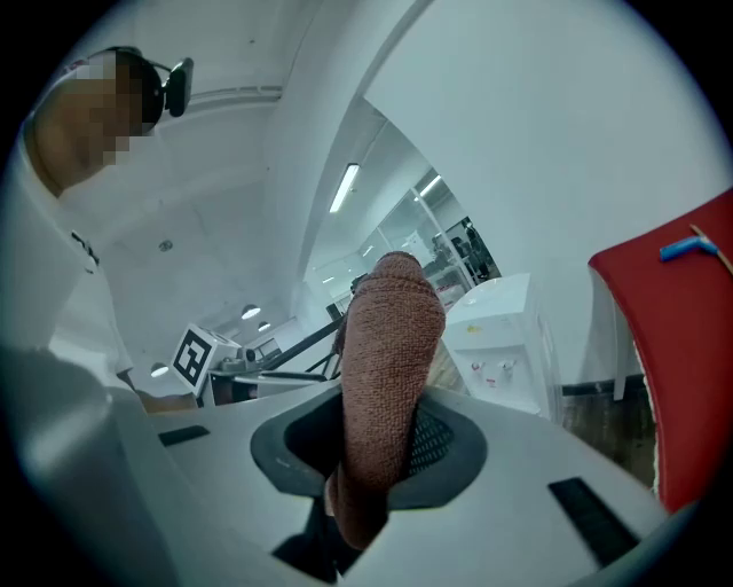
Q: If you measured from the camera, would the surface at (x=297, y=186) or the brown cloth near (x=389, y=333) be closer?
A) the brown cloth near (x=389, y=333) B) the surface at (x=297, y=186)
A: A
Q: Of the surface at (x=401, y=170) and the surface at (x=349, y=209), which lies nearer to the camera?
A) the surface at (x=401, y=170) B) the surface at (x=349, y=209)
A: A
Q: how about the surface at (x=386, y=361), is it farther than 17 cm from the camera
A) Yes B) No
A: B
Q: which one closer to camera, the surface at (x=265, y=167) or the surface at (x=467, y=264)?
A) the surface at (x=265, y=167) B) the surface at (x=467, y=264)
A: A
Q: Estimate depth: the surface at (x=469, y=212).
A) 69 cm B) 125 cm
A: A
